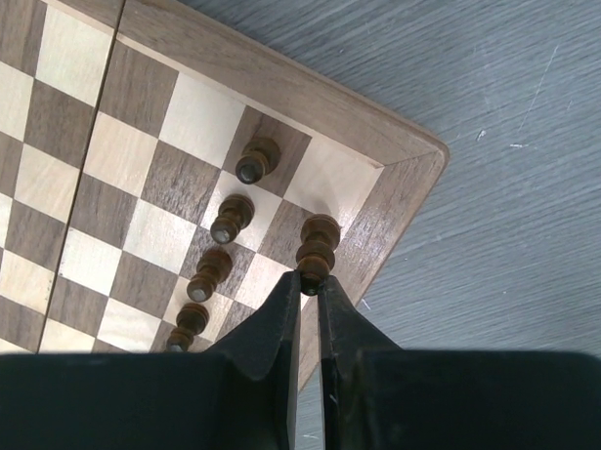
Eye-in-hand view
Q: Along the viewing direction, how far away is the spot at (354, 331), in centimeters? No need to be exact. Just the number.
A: 9
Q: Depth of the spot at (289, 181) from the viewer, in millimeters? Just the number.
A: 185
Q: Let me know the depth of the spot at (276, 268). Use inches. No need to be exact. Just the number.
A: 8
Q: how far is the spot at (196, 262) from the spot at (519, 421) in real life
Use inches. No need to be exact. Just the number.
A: 7
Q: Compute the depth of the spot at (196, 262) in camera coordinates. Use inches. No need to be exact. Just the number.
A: 8
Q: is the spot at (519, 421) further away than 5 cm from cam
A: No.
